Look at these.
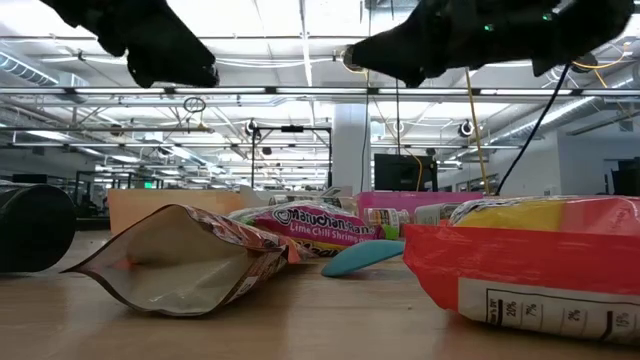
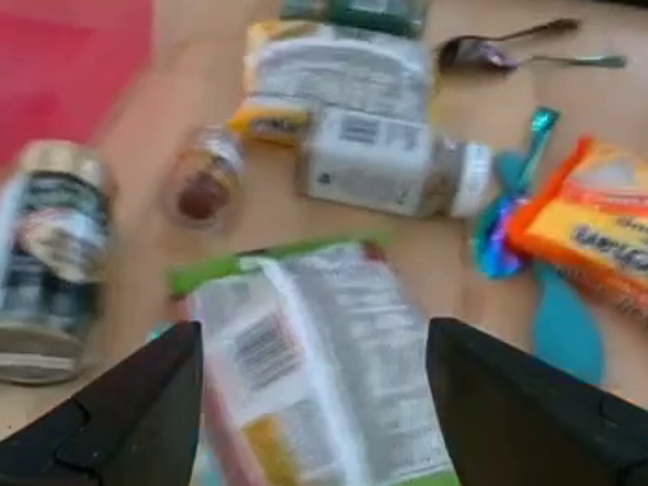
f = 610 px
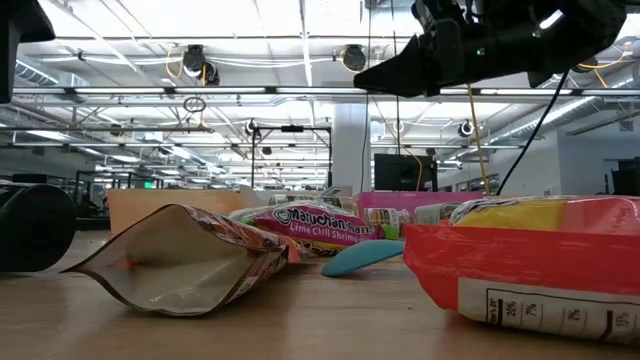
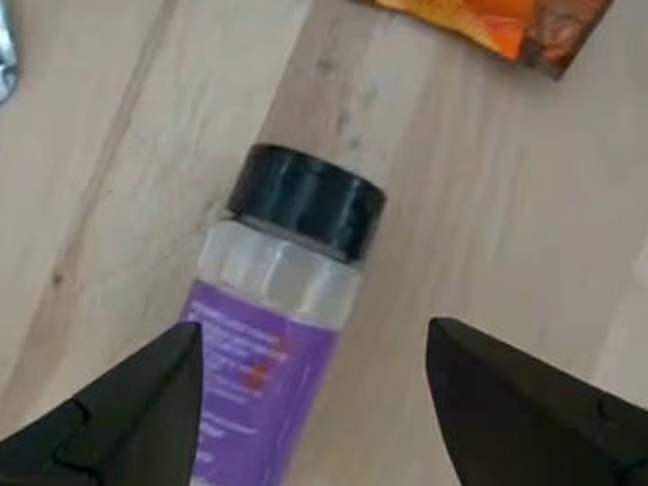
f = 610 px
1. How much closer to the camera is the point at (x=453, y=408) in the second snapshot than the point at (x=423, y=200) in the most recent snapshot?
116 millimeters
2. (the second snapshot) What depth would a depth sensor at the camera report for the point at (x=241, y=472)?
about 232 millimeters
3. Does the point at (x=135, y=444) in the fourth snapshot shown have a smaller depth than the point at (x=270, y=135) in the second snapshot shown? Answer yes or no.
yes
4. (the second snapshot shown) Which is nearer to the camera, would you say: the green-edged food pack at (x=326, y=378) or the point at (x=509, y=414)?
the point at (x=509, y=414)
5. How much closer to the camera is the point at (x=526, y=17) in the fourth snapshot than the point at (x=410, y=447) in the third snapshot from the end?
47 millimeters
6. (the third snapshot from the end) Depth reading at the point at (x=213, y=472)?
about 244 millimeters
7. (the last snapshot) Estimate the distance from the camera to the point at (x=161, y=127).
about 199 millimeters
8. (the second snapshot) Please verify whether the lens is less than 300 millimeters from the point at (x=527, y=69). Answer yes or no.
no
